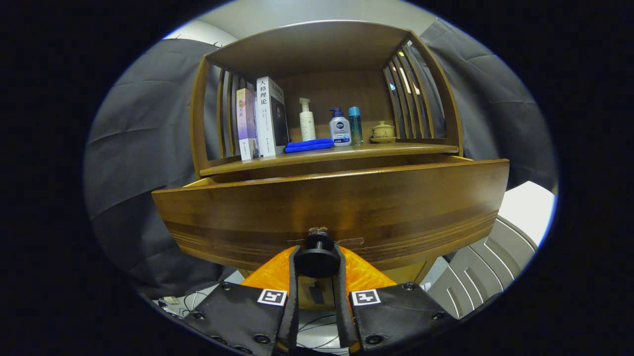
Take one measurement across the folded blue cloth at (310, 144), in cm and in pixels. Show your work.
Real span ≈ 13.5 cm
Endpoints: (285, 148), (334, 142)
Span in the image = √((334 − 285)² + (148 − 142)²) = 49 px
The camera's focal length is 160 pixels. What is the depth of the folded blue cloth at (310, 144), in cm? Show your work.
Distance from the camera = focal length × real span ÷ span in the image = 160 × 13.5 ÷ 49 = 44.1 cm
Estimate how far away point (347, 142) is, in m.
0.47
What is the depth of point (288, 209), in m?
0.14
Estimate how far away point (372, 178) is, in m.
0.12
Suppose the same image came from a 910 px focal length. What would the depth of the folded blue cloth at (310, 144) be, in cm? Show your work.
Distance from the camera = focal length × real span ÷ span in the image = 910 × 13.5 ÷ 49 = 250.7 cm
